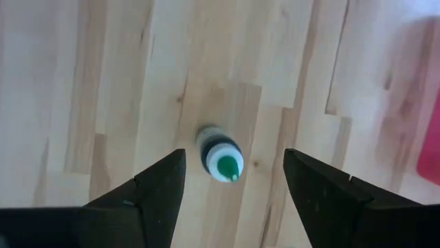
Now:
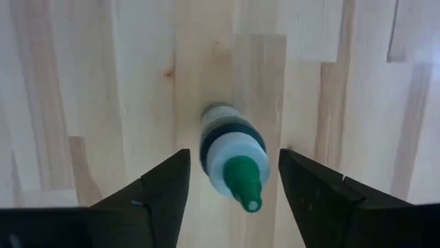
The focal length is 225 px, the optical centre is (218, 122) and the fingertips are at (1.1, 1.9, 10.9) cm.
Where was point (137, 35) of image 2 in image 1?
[162, 69]
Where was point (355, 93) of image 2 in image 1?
[303, 131]
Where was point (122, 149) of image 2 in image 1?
[133, 148]
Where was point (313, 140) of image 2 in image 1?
[272, 160]
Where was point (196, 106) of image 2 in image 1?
[195, 124]
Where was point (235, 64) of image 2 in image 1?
[226, 100]
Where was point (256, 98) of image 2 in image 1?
[237, 125]
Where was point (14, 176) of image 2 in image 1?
[44, 158]
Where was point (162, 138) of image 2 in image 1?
[165, 144]
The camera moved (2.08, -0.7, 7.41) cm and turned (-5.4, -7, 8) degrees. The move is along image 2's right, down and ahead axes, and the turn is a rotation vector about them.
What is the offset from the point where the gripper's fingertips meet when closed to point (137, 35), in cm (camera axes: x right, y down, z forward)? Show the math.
Same point in image 1: (162, 69)
Lens distortion: small
Without the rotation = (162, 69) rotated by (5.4, 7, -8) degrees = (181, 54)
Parallax in x = 181 - 137 = 44 px
Pixels from centre = 181 - 218 = -37 px
Depth = (focal length · move right - pixels from centre · move ahead) / parallax = (225 · 2.08 - (-37) · 7.41) / 44 = (468 - (-274.17)) / 44 = 742.17 / 44 = 16.9 cm
Right of the camera = (x - centre x) · depth / focal length = (137 - 218) · 16.9 / 225 = -6.1 cm
Down from the camera = (y - centre y) · depth / focal length = (35 - 122) · 16.9 / 225 = -6.5 cm
From the fingertips = (right, down, depth) - fingertips = (-6.1, -6.5, 16.9) - (1.1, 1.9, 10.9) = (-7.2, -8.4, 6.0) cm
Between the fingers? no
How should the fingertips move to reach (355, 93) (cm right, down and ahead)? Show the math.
Same point in image 1: (303, 131)
Lens distortion: small
Without the rotation = (303, 131) rotated by (5.4, 7, -8) degrees = (335, 95)
Parallax in x = 335 - 355 = -20 px
Pixels from centre = 335 - 218 = 117 px
Depth = (focal length · move right - pixels from centre · move ahead) / parallax = (225 · 2.08 - 117 · 7.41) / (-20) = (468 - 866.97) / (-20) = -398.97 / (-20) = 19.9 cm
Right of the camera = (x - centre x) · depth / focal length = (355 - 218) · 19.9 / 225 = 12.1 cm
Down from the camera = (y - centre y) · depth / focal length = (93 - 122) · 19.9 / 225 = -2.6 cm
From the fingertips = (right, down, depth) - fingertips = (12.1, -2.6, 19.9) - (1.1, 1.9, 10.9) = (11.0, -4.5, 9.0) cm
Between the fingers? no
